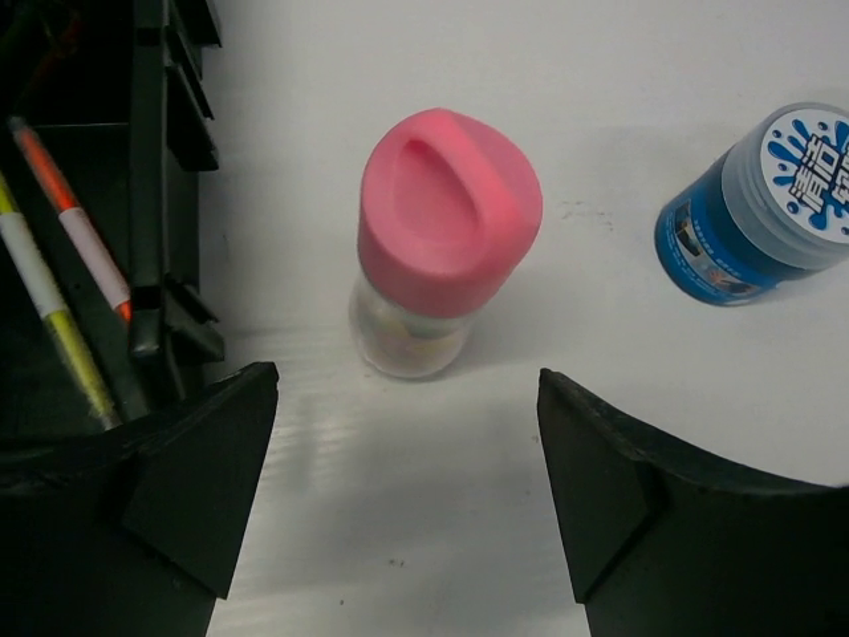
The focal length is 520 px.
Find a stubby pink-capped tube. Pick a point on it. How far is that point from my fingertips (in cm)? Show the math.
Where the fingertips would meet: pixel (403, 381), depth: about 14.9 cm
Stubby pink-capped tube: pixel (449, 198), depth: about 10.8 cm
Forward = object depth - fingertip depth = 10.8 - 14.9 = -4.1 cm
Right of the fingertips: about 1.1 cm
Down from the fingertips: about -4.2 cm
Straight-line distance = sqrt(forward^2 + right^2 + down^2) = sqrt((-4.1)^2 + 1.1^2 + (-4.2)^2) = 6.0 cm
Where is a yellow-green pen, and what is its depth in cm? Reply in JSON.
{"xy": [40, 282], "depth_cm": 20.8}
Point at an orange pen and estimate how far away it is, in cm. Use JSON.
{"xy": [81, 231], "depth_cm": 21.5}
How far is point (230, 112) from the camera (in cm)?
25.0
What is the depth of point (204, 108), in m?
0.211
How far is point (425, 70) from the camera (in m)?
0.270
